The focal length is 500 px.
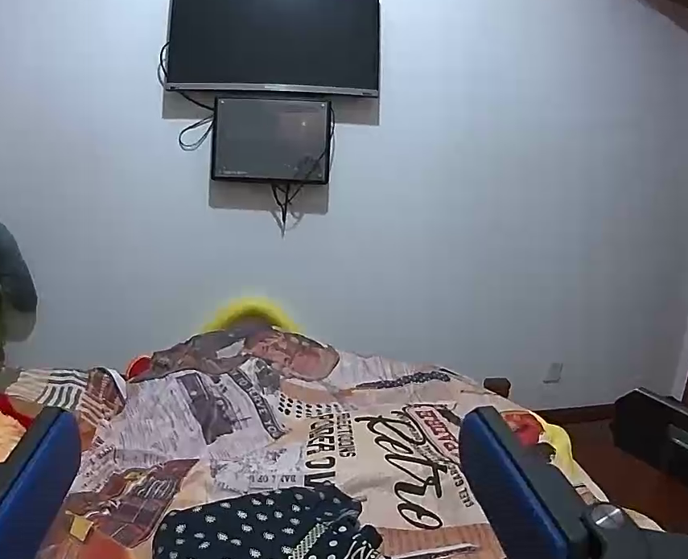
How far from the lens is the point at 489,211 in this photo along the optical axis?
6.025 ft

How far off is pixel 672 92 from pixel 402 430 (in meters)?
2.17

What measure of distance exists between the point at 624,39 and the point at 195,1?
1.83 m

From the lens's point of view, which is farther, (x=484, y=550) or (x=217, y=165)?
(x=217, y=165)

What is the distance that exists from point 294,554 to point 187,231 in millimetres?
1431

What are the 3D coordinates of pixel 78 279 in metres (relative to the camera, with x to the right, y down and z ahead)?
(-0.990, 0.001, 1.666)

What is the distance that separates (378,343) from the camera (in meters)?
1.88

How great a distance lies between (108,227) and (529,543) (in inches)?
71.48

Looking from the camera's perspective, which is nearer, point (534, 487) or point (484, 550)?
point (534, 487)

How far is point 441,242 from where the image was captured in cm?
183.2

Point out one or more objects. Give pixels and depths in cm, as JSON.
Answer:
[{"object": "TV", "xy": [274, 33], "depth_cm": 154.4}]

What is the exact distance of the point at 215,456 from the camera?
75.1cm

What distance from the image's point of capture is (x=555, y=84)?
1780 mm

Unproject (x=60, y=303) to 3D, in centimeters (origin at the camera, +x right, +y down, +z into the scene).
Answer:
(-107.6, 9.6, 167.0)

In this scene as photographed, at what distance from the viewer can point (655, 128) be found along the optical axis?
6.161ft

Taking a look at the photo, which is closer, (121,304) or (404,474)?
(404,474)

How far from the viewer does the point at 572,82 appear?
1.79m

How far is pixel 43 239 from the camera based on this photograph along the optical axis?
161.4cm
